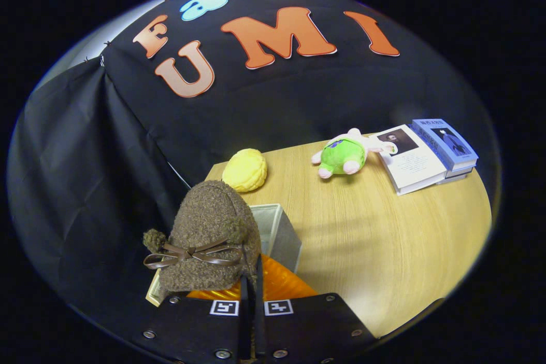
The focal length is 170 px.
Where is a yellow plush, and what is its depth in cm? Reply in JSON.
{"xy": [245, 170], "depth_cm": 50.5}
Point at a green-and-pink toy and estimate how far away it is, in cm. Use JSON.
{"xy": [345, 155], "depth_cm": 36.2}
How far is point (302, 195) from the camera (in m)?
0.46
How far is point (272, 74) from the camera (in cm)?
50.4
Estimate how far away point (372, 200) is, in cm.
33.9
